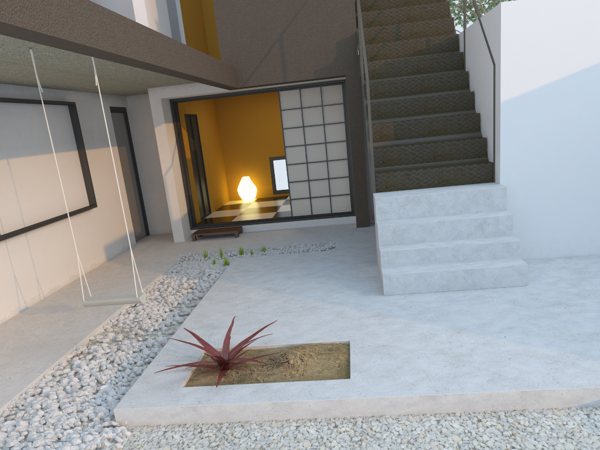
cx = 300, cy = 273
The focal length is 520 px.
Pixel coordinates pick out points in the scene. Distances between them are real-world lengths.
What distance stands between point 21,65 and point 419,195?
3485 millimetres

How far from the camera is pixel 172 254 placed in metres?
6.97

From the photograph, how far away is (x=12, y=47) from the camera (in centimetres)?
341

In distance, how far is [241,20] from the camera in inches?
256

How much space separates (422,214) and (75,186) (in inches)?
165

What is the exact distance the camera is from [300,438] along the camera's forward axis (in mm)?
2683

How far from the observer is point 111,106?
296 inches

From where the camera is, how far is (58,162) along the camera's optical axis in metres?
5.97

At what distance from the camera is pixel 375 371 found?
3.06 meters

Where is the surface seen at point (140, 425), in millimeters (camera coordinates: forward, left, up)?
(2964, 915, -866)

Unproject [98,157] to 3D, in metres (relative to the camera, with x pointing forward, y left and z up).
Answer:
(6.95, 2.71, 1.57)

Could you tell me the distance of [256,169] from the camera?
34.3 ft

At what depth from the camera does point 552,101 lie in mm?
4491

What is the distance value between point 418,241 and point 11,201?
155 inches

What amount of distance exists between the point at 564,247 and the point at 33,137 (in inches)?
216

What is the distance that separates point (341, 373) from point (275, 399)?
49cm

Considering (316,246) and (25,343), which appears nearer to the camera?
(25,343)

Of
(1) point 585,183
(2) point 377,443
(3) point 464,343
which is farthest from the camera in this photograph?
(1) point 585,183

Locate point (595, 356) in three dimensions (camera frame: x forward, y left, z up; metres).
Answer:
(2.97, -1.69, -0.47)

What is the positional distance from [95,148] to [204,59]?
2449mm

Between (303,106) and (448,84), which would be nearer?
(448,84)

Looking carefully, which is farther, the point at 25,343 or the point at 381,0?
the point at 381,0

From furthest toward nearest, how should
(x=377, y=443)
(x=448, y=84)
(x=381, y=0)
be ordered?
(x=381, y=0) → (x=448, y=84) → (x=377, y=443)
